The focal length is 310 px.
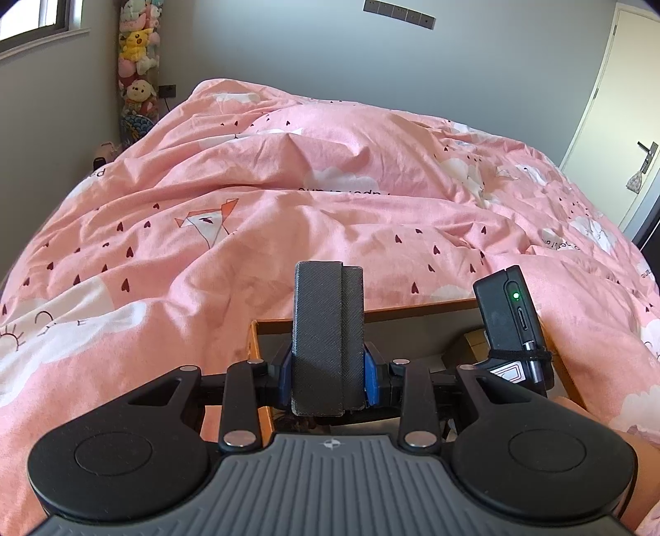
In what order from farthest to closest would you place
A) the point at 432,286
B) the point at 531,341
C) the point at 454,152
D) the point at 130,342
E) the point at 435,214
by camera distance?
the point at 454,152 > the point at 435,214 > the point at 432,286 > the point at 130,342 > the point at 531,341

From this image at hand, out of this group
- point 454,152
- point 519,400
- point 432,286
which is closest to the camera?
point 519,400

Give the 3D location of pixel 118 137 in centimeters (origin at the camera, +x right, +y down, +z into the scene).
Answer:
(-130.6, -85.4, 141.9)

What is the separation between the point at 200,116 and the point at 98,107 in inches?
46.31

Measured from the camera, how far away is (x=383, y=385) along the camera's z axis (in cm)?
10.2

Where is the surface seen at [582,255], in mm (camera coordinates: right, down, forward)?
(551, -45, 510)

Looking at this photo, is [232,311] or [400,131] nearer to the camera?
[232,311]

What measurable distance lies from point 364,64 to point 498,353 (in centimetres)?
187.6

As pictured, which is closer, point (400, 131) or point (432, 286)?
point (432, 286)

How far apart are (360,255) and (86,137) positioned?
1658 mm

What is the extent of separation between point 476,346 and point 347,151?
399mm

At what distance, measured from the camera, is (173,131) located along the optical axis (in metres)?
0.59

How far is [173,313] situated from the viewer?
250 millimetres

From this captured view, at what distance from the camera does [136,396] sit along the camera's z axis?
7.3 cm

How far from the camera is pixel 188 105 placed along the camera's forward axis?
0.66 metres

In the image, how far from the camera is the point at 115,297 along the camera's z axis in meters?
0.26

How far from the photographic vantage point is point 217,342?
0.28 meters

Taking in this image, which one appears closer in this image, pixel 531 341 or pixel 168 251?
pixel 531 341

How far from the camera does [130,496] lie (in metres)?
0.04

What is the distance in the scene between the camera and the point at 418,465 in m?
0.05

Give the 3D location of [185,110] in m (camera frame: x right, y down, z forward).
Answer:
(-0.374, -0.427, 0.649)

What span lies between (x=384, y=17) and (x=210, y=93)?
1285 millimetres

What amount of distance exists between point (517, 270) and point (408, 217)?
14.37 inches
